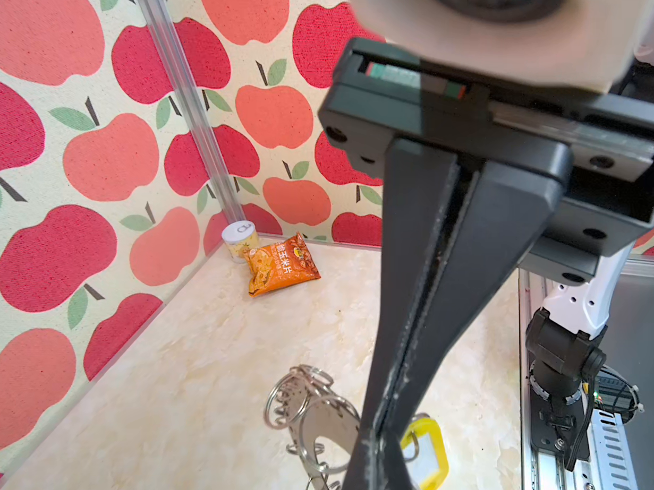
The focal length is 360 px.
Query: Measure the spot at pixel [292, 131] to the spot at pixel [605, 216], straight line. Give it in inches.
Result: approximately 30.0 in
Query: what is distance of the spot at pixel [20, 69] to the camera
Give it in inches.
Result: approximately 24.0 in
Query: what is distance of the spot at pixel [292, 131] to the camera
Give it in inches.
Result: approximately 31.7 in
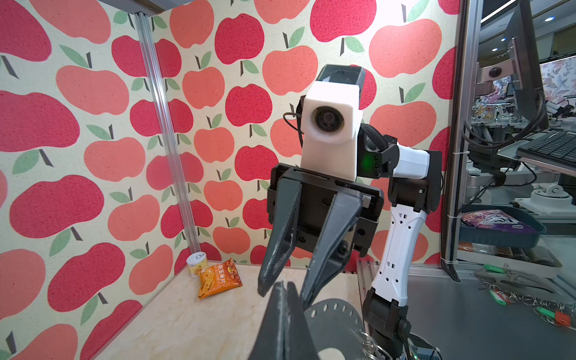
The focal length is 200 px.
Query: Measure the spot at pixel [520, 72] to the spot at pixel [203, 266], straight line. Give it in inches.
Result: approximately 42.7 in
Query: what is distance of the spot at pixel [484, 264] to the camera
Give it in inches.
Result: approximately 26.8 in
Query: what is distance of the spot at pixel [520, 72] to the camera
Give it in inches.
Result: approximately 18.3 in
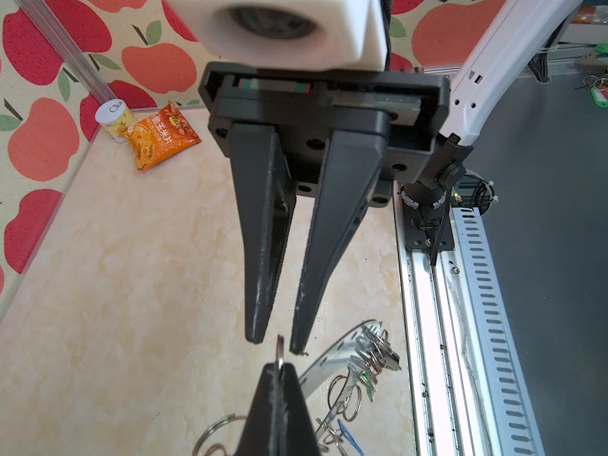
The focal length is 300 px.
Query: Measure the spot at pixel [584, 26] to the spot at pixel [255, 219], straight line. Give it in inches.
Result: approximately 33.0 in
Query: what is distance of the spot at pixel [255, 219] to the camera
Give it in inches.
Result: approximately 4.4 in
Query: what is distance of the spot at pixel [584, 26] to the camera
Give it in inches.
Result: approximately 24.1 in
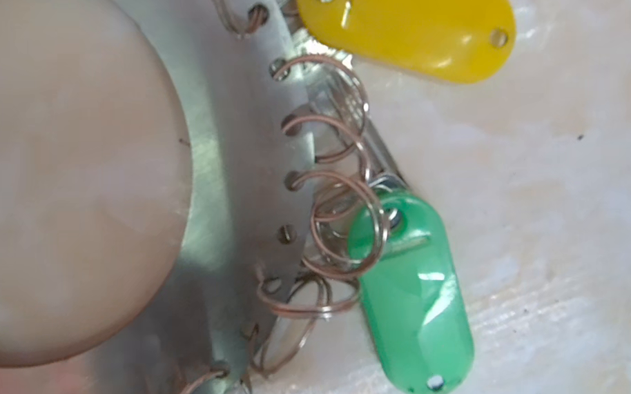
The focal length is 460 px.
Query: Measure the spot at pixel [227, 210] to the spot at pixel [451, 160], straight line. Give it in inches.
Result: approximately 2.1 in
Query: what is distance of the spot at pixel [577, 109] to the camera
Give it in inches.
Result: approximately 4.4 in
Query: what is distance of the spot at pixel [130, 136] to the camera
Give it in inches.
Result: approximately 4.1 in
